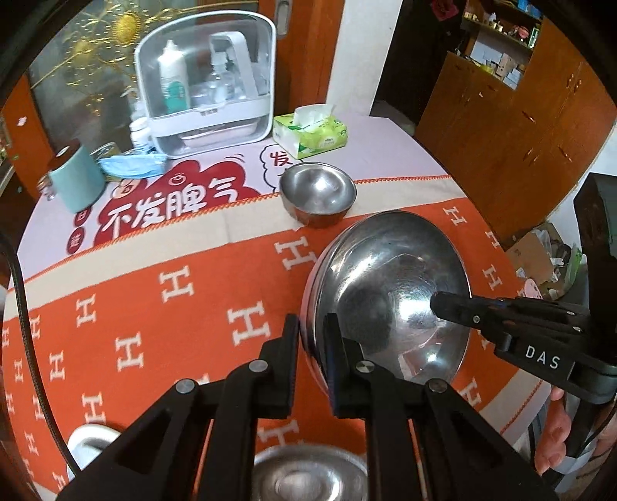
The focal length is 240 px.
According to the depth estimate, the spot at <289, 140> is 42.2 centimetres from the camera.
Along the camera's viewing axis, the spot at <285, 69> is 43.6 centimetres out.
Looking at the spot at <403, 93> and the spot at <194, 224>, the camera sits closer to the spot at <194, 224>.
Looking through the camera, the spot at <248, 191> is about 38.3 centimetres away.
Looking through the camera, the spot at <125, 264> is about 28.6 centimetres away.
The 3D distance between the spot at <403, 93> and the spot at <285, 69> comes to 240.3 centimetres.
